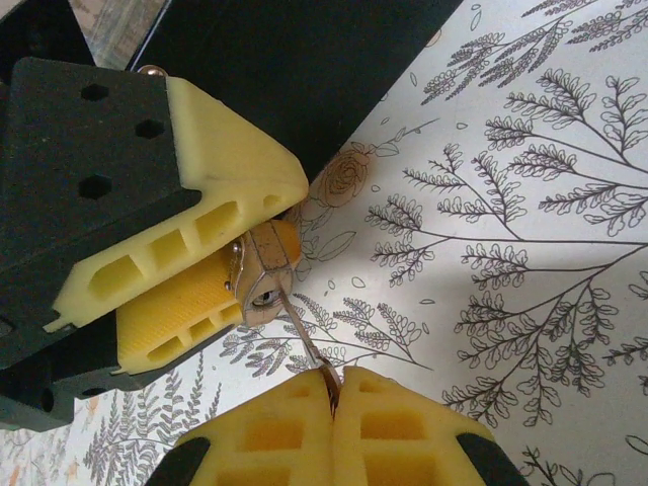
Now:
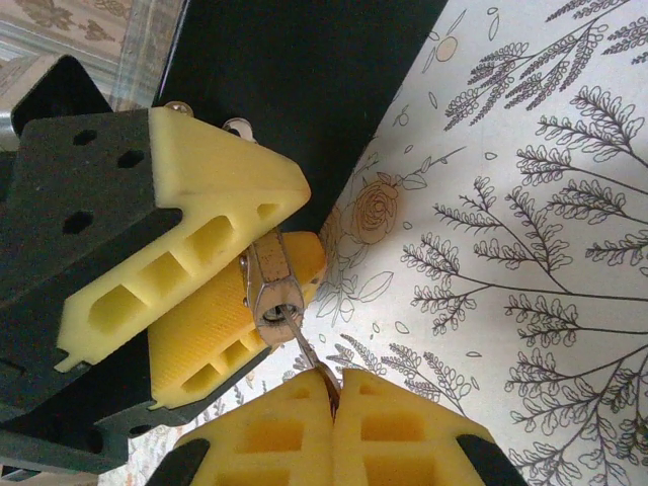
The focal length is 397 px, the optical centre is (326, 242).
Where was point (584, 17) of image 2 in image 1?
[554, 15]
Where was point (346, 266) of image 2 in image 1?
[308, 229]
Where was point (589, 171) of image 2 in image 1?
[548, 137]
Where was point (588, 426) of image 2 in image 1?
[528, 356]
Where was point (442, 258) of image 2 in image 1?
[406, 216]
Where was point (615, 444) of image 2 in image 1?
[550, 370]
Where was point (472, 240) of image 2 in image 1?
[436, 199]
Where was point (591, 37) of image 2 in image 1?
[558, 30]
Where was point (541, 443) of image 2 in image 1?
[483, 377]
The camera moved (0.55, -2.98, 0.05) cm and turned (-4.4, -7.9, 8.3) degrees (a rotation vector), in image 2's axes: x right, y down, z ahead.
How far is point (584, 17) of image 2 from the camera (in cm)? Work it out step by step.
Match in image 1: (554, 15)
Lens distortion: small
Corrected for the turn = (554, 15) rotated by (4.4, 7.9, -8.3) degrees = (605, -92)
Shift in y = -92 - 17 = -109 px
Pixels from centre = -92 - 242 = -334 px
Depth = (focal length * move down - pixels from centre * move ahead) / shift = (397 * (-2.98) - (-334) * 0.05) / (-109) = (-1183.06 - (-16.7)) / (-109) = -1166.36 / (-109) = 10.7 cm
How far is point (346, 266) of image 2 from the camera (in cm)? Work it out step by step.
Match in image 1: (308, 229)
Lens distortion: small
Corrected for the turn = (308, 229) rotated by (4.4, 7.9, -8.3) degrees = (359, 197)
Shift in y = 197 - 266 = -69 px
Pixels from centre = 197 - 242 = -45 px
Depth = (focal length * move down - pixels from centre * move ahead) / shift = (397 * (-2.98) - (-45) * 0.05) / (-69) = (-1183.06 - (-2.25)) / (-69) = -1180.81 / (-69) = 17.1 cm
